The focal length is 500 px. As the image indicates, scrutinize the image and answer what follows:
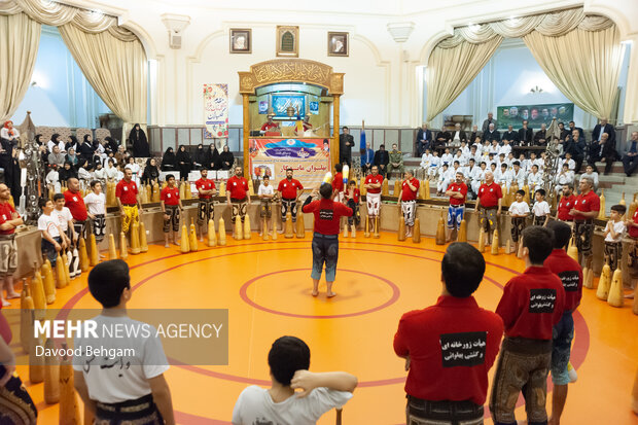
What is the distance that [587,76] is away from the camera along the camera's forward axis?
16891mm

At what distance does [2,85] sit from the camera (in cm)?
1472

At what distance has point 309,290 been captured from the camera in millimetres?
8547

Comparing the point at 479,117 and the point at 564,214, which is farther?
the point at 479,117

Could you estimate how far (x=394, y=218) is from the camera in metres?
14.3

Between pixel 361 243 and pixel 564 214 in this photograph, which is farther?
pixel 361 243

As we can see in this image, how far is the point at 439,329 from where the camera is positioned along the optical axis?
2.63 metres

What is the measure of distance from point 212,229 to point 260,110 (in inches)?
330

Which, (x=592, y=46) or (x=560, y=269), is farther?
(x=592, y=46)

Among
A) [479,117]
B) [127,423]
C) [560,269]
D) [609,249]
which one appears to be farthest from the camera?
[479,117]

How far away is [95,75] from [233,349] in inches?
583

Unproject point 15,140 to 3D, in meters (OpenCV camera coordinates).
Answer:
(-8.20, -1.95, 13.61)

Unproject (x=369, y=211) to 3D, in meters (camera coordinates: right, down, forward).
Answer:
(1.38, -0.03, 13.59)

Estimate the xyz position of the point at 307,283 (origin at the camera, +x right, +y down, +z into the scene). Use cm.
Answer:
(-21, 127, 898)

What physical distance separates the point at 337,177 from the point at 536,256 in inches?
355

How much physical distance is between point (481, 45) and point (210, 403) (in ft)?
58.6

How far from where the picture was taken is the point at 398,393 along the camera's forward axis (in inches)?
200

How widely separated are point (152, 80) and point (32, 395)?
15.7 m

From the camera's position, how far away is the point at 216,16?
1909cm

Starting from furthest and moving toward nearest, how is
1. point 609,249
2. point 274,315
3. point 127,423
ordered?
point 609,249 → point 274,315 → point 127,423

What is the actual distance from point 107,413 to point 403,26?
19.5m

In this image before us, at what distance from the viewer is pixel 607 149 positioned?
609 inches

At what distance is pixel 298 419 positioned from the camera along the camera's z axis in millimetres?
2369
